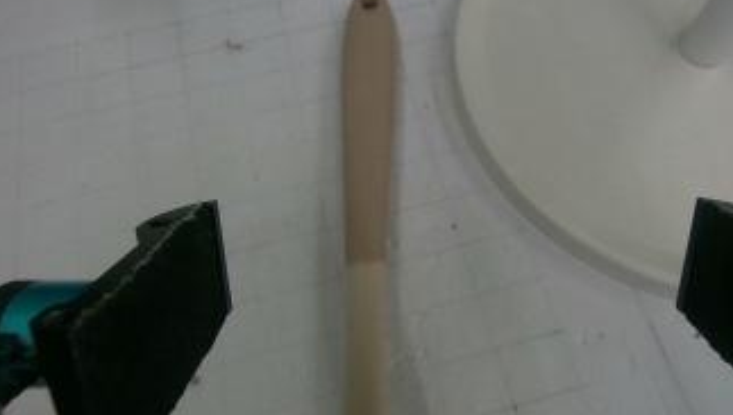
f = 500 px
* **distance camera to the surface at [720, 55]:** 18.6 centimetres
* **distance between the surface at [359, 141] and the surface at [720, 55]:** 14.9 centimetres
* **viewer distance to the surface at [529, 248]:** 18.2 centimetres
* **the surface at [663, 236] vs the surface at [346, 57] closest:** the surface at [663, 236]
